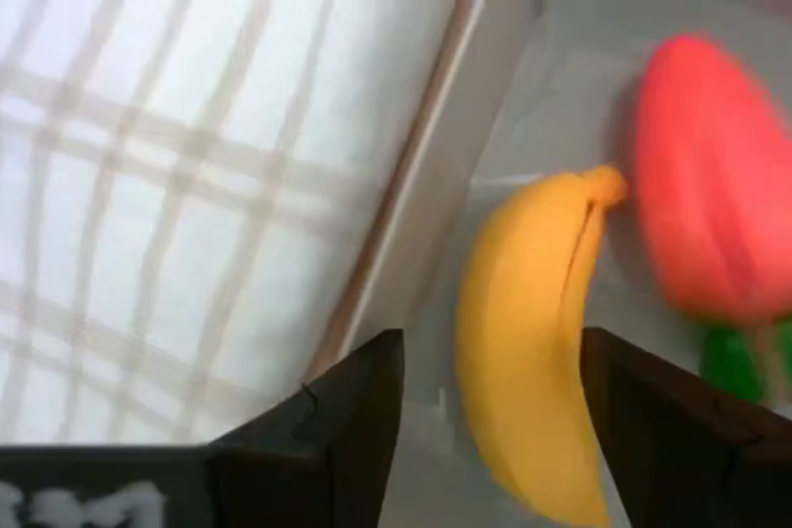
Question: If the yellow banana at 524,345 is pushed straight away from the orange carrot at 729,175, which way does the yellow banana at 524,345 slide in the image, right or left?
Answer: Left.

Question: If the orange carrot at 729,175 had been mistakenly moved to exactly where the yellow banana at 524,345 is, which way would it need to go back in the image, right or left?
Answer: Right.

